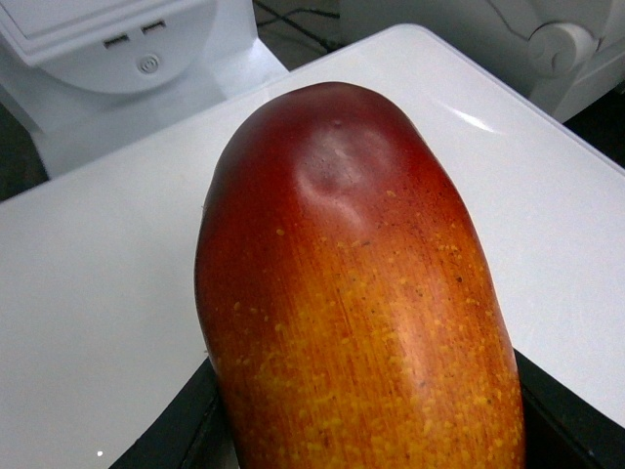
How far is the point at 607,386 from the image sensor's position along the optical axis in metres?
0.163

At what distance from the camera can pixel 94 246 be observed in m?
0.205

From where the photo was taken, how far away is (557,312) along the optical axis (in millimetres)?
180

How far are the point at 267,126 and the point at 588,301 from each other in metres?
0.177

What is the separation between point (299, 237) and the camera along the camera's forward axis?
0.066m

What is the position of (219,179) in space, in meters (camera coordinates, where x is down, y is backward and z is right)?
(-0.013, -0.081, -0.021)

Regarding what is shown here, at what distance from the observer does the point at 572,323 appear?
0.580 ft

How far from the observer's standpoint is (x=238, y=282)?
2.70 inches

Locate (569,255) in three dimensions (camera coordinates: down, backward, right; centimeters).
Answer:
(0.6, -19.5, 12.4)

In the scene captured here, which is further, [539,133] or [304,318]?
[539,133]

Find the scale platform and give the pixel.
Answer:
[89, 294]

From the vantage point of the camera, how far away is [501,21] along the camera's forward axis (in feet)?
0.815

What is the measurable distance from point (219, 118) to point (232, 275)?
0.647ft

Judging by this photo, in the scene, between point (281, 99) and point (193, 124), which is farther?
point (193, 124)

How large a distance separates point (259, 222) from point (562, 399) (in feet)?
0.208

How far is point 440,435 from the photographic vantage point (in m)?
0.061

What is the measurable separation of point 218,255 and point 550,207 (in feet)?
0.649

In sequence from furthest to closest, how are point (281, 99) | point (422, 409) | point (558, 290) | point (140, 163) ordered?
point (140, 163), point (558, 290), point (281, 99), point (422, 409)

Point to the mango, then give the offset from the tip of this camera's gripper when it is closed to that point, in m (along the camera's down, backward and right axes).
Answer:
(361, 283), offset (-0.016, 0.037, -0.002)
